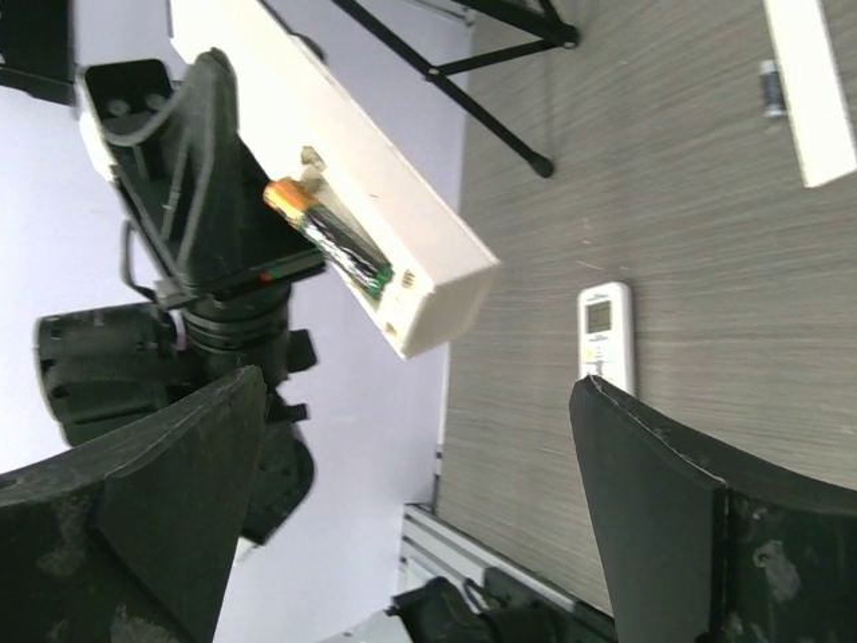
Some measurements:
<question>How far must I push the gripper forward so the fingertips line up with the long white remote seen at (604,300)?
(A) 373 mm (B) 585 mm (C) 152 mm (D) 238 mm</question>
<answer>D</answer>
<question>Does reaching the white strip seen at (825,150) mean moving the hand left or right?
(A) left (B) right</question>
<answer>B</answer>
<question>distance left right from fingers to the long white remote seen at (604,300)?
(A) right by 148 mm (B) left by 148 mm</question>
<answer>A</answer>
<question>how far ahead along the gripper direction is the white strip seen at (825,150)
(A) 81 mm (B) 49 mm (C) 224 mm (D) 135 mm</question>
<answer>C</answer>
